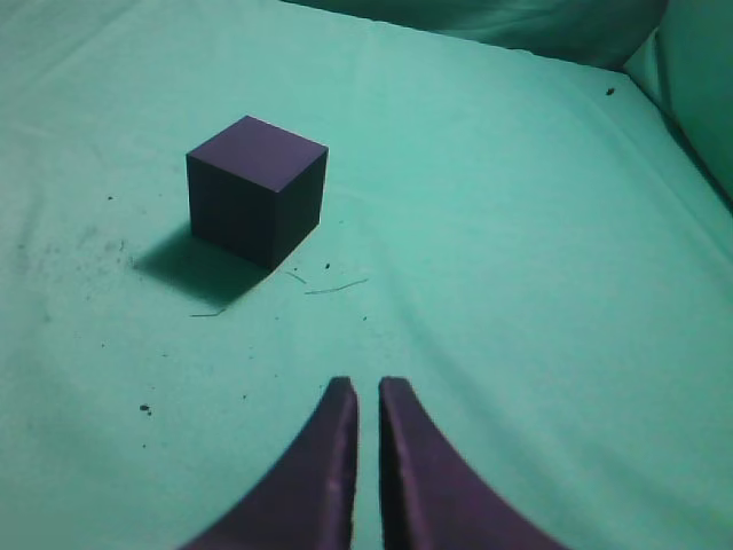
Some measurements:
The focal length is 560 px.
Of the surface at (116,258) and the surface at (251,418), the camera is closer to the surface at (251,418).
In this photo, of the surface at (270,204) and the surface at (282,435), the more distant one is the surface at (270,204).
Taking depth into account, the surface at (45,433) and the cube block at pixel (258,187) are 135 mm apart.
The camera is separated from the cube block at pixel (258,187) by 269 mm.
